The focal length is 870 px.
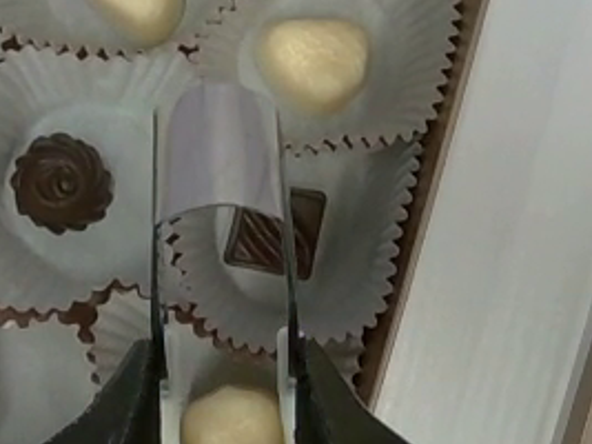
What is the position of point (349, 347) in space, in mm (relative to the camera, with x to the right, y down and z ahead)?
(14, 34, 238)

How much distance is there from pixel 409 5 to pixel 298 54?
3.5 centimetres

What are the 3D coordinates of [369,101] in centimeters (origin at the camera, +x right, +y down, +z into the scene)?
(2.1, -3.4, 25.1)

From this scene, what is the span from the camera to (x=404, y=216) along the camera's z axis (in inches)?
9.30

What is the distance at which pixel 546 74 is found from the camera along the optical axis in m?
0.279

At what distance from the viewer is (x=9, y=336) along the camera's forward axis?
23.1cm

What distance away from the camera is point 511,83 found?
27.7 cm

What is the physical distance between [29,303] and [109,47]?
74mm

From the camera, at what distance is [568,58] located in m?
0.280

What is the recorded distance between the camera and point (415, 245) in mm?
218

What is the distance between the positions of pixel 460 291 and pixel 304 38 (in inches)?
3.65

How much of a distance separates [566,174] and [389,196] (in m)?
0.071

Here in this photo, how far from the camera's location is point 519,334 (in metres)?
0.279

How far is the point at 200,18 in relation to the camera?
0.801ft

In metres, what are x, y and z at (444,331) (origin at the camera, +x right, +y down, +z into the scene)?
(0.046, 0.035, 0.275)

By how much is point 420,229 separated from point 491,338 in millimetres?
75

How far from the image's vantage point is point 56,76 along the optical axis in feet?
0.773
